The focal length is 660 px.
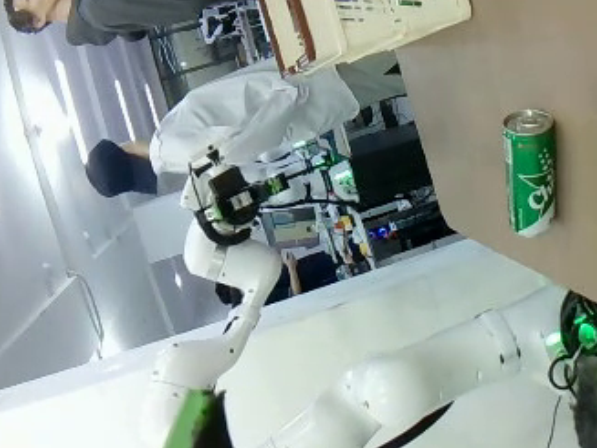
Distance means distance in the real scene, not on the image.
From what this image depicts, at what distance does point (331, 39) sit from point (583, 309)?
1.800 feet

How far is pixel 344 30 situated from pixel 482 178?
0.313 metres

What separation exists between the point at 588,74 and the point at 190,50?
573.5 cm

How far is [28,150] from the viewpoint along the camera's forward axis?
392.5 cm

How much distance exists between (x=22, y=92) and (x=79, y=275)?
1.245m

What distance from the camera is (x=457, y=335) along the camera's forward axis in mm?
996

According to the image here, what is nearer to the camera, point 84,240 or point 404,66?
point 404,66

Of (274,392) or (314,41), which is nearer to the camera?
(314,41)

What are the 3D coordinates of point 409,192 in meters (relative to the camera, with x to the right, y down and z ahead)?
(0.605, -0.170, 3.544)

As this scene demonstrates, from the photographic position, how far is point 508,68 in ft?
2.268

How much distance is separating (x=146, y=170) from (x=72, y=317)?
7.114ft

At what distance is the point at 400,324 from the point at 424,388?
445mm

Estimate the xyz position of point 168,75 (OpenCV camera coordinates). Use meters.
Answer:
(-1.224, -1.345, 5.896)

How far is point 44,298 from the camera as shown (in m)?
3.610

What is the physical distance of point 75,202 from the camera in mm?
4434

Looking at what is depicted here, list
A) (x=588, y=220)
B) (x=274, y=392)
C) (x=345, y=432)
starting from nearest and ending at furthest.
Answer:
(x=588, y=220) → (x=345, y=432) → (x=274, y=392)

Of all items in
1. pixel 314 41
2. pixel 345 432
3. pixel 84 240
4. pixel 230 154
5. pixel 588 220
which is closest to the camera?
pixel 588 220

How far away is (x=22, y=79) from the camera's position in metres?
4.062

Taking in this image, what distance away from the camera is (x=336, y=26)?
716mm

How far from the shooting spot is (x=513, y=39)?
655mm

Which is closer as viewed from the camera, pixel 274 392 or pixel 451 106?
pixel 451 106

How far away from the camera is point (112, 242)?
16.023ft

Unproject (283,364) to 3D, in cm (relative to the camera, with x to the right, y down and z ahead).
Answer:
(-3.6, 29.5, 136.5)
